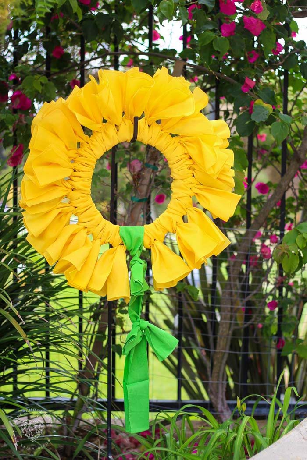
Q1. What's the camera depth reading for the yellow fabric petal seen at column 169, row 97?
A1. 2.14 m.

Q2. Let me know the depth of the green leaf seen at column 268, row 40.
A2. 2.64 m.

Q3. Is the sunflower wreath seen at column 73, row 196 more distant from the camera than 3 m?
A3. No.

Q4. How much distance lies between the green fabric bow seen at column 140, row 339 and the green leaf seen at column 268, row 40, point to point?
A4. 1.15 m.

Q5. How far do you reckon the yellow fabric petal seen at column 169, row 97 is from the sunflower wreath seen at column 73, row 196?
A5. 0.38 m.

Q6. Work out whether the spot at column 261, row 29 or the green fabric bow seen at column 140, row 339 is the more distant one.
A6. The spot at column 261, row 29.

Q7. Tell me which of the spot at column 81, row 273 and the spot at column 13, row 103 sits nearer to the lens.
A7. The spot at column 81, row 273.

Q8. How far away does the spot at column 239, row 27 sit from the point where this was shot?
A8. 2.72 m.

